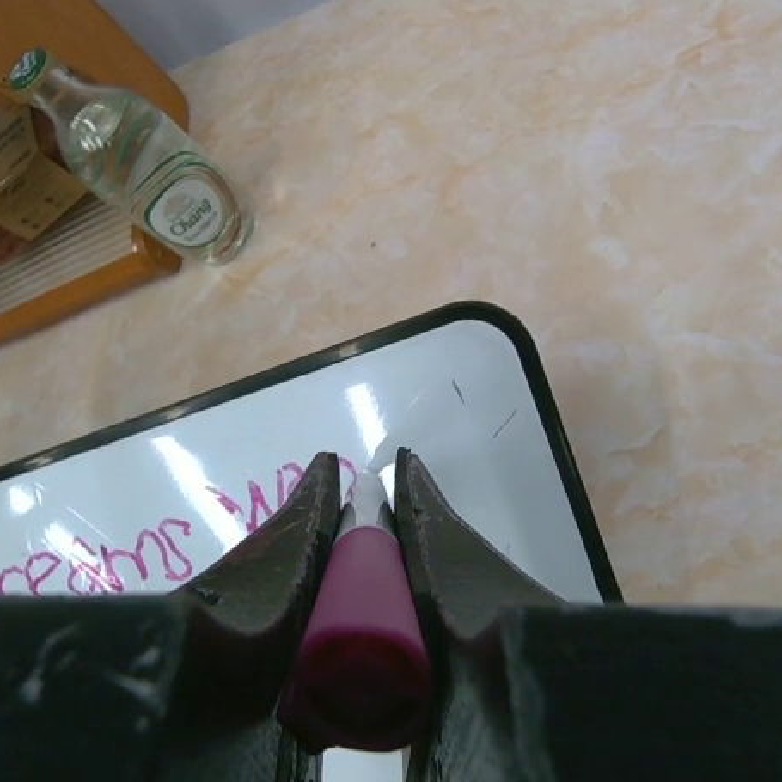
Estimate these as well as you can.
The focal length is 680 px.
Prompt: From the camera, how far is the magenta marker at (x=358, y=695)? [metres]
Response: Looks like 0.072m.

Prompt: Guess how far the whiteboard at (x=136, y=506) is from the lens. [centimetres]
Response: 24.6cm.

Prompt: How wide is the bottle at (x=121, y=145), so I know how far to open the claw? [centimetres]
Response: Close to 6.1cm.

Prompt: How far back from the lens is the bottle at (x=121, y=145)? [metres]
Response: 0.387m from the camera.

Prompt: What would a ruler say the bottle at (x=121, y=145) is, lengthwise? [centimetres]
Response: 16.6cm, roughly.

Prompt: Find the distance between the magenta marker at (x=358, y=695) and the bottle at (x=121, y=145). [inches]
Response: It's about 15.2in.

